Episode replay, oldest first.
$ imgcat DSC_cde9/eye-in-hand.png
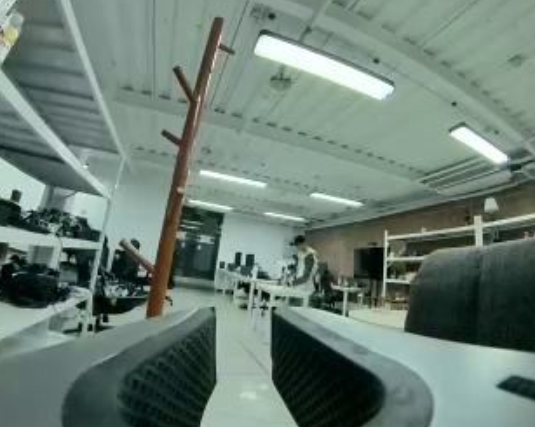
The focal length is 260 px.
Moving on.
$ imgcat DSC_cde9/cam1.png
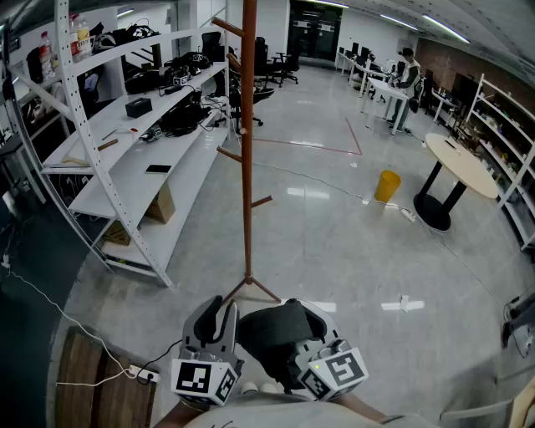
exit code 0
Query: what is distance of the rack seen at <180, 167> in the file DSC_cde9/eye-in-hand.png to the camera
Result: 1.7 feet
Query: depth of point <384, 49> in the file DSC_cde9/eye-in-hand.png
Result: 5.7 feet
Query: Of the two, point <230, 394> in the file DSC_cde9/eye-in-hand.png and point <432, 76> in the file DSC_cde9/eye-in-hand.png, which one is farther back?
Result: point <230, 394> in the file DSC_cde9/eye-in-hand.png
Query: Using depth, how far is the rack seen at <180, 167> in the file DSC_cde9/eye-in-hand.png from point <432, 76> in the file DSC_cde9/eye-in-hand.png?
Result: 7.9 feet
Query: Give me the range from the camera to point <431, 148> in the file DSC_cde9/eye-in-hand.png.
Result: 11.5 feet
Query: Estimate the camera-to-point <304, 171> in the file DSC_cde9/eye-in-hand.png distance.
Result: 15.7 feet
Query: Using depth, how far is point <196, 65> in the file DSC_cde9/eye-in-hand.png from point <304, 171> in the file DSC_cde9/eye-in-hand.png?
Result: 9.5 feet
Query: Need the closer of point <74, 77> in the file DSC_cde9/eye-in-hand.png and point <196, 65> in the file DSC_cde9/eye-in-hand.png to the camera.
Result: point <74, 77> in the file DSC_cde9/eye-in-hand.png
